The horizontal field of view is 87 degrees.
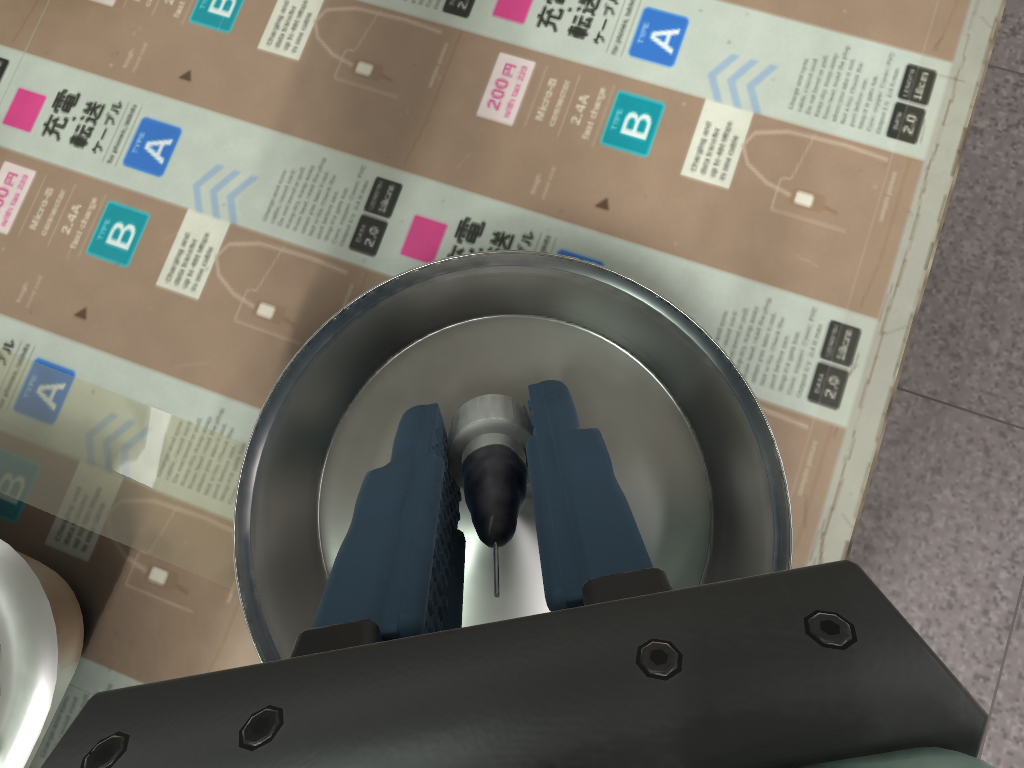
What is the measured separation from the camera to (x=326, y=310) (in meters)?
0.20

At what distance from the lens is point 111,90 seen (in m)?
0.21

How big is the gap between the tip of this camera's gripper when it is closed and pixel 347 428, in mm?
56

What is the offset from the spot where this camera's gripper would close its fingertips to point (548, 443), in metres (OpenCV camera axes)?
(0.013, -0.002, -0.036)

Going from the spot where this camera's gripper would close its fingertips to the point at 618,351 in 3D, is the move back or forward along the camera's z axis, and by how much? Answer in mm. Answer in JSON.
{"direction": "forward", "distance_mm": 24}

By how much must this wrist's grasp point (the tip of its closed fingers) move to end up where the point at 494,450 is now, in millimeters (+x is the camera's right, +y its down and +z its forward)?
(1, 2, -22)

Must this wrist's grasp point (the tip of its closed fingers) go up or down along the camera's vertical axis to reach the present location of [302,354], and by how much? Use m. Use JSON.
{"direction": "up", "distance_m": 0.023}

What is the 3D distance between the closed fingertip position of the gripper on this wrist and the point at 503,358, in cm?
3.5

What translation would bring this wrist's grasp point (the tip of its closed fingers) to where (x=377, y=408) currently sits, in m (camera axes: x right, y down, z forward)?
(-0.039, -0.007, 0.026)

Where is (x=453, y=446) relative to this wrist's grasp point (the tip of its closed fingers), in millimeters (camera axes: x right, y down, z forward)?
(-10, 2, -13)

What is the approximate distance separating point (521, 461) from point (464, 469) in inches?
0.56

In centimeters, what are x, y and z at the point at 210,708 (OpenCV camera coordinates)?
(-3.4, 3.7, 6.1)

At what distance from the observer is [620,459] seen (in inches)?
6.80

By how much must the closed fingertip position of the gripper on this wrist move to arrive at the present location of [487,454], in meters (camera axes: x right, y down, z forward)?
(0.000, 0.002, -0.023)

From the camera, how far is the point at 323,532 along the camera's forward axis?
17.5cm

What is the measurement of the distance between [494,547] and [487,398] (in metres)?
0.05

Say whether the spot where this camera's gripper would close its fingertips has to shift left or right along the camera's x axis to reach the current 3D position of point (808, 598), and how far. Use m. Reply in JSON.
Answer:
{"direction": "right", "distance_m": 0.038}

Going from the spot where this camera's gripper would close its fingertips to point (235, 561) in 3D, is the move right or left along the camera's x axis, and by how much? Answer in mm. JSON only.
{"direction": "left", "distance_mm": 70}

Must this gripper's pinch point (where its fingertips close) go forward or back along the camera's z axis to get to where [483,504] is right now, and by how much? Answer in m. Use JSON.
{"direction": "back", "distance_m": 0.035}
